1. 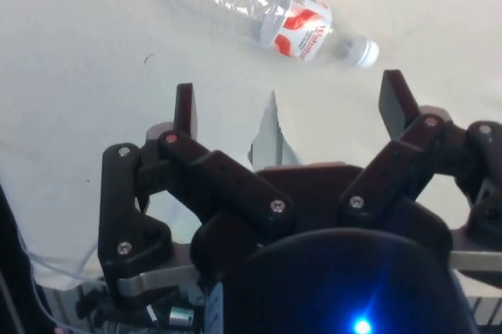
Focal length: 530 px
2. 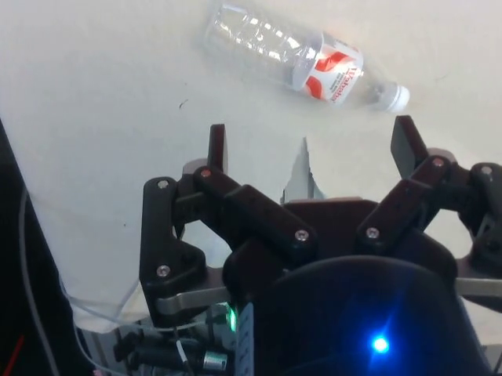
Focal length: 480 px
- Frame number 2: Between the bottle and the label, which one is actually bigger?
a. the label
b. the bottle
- b.
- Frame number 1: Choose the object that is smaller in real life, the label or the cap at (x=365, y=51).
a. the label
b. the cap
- b.
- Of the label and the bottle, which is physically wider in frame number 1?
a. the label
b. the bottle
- b.
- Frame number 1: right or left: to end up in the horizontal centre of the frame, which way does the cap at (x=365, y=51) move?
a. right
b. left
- b.
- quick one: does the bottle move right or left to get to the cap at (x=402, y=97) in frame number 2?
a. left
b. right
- b.
